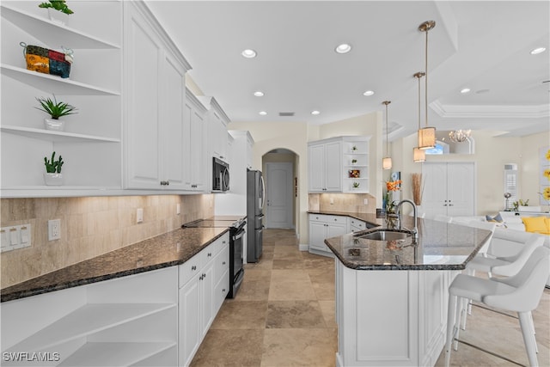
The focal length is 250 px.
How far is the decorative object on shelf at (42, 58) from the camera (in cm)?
126.3
